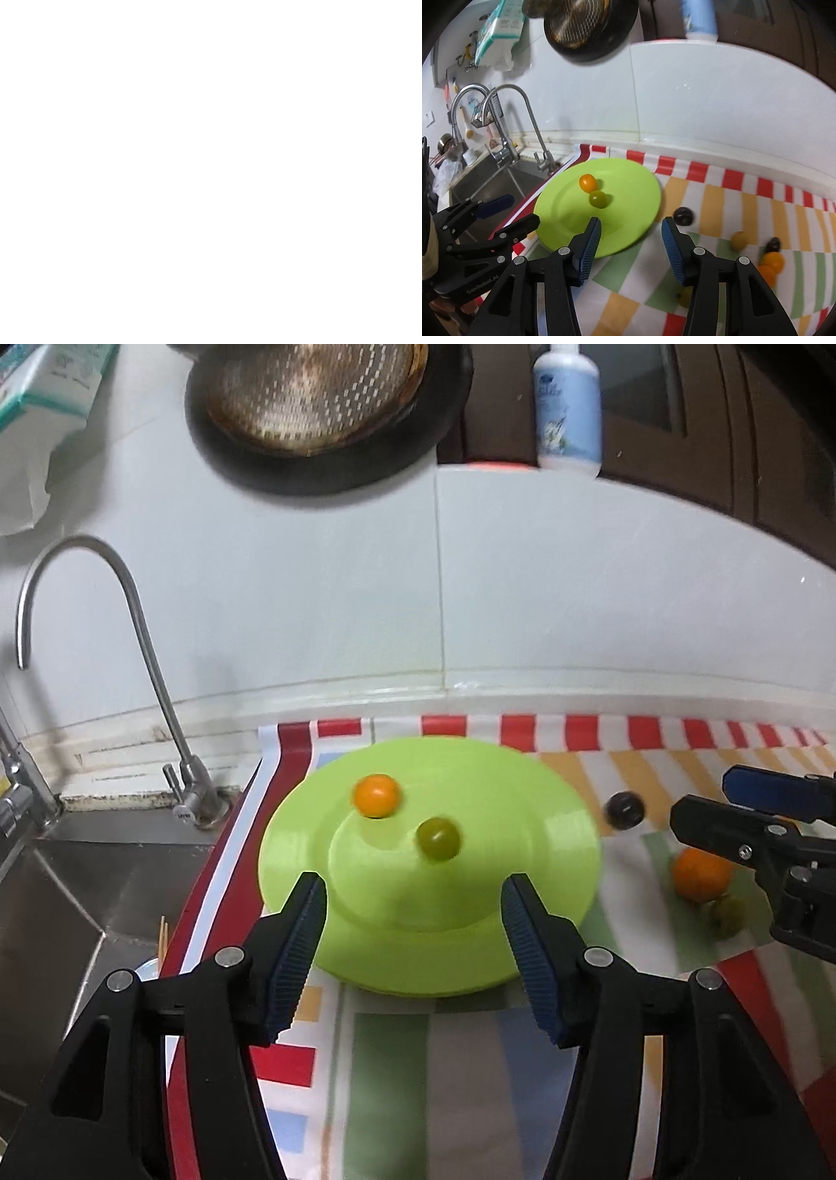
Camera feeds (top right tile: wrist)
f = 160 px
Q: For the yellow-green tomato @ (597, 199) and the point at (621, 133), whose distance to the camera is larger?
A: The point at (621, 133) is further away.
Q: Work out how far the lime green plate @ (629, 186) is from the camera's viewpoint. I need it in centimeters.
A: 27.6 cm or so.
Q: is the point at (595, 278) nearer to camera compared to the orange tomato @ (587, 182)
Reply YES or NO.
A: YES
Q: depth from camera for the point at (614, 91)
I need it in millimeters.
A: Close to 285 mm.
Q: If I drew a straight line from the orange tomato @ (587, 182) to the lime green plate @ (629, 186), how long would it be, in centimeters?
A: roughly 7.2 cm
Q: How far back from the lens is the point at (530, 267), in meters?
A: Close to 0.062 m.
